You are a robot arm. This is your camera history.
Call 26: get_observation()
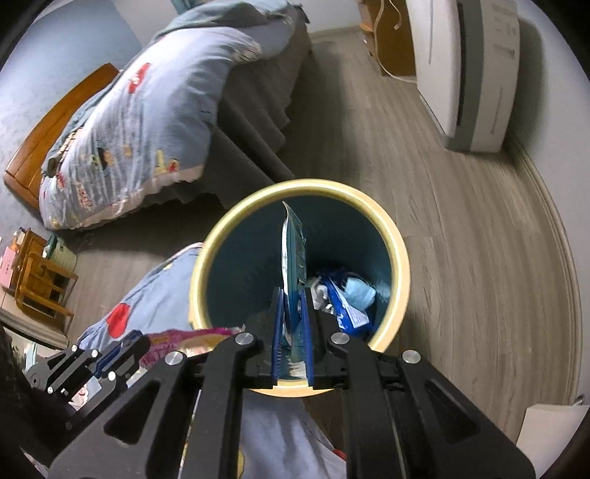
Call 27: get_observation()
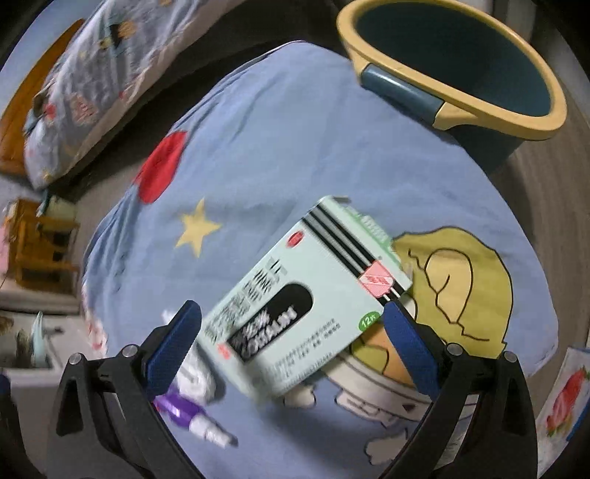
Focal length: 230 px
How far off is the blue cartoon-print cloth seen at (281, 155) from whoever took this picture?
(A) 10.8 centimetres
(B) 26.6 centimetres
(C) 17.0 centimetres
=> C
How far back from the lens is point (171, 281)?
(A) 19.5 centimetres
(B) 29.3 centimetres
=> A
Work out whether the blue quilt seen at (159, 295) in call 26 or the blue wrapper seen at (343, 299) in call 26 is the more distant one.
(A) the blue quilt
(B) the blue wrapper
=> B
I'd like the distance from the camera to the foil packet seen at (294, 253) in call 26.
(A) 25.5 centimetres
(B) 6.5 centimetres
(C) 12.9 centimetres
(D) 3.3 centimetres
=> C
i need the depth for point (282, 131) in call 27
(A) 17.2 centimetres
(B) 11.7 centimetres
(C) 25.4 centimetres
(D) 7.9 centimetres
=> A
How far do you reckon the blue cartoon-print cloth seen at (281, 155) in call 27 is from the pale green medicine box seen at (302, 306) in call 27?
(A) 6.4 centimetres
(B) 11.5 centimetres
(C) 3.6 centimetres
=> B
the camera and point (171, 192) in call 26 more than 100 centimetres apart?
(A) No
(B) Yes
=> A
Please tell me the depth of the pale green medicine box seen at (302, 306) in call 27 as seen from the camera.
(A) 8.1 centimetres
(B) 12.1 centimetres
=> B
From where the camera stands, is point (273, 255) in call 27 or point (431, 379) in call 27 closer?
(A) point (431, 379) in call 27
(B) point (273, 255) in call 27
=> A
